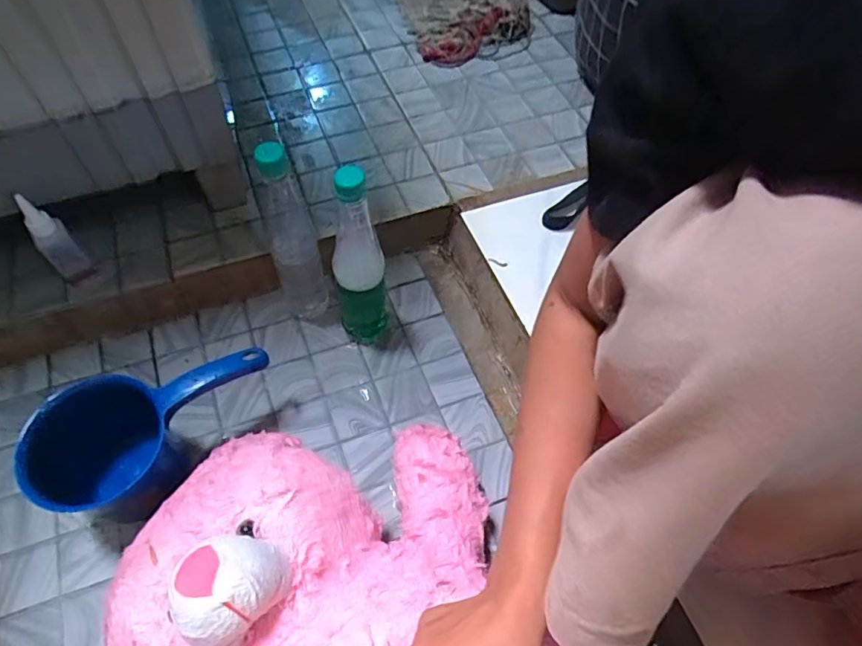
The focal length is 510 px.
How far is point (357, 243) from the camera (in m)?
0.572
